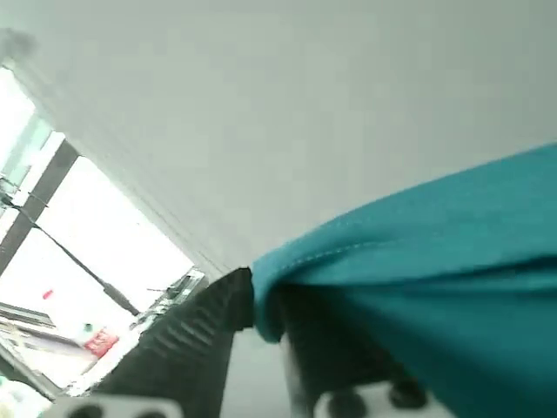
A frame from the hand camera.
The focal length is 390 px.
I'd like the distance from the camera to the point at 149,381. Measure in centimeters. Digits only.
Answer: 8.1
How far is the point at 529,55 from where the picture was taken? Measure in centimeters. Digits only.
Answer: 42.6
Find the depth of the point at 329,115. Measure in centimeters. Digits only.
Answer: 51.0
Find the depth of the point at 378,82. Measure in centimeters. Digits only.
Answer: 48.0
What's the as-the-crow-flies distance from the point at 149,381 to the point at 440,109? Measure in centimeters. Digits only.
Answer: 46.9
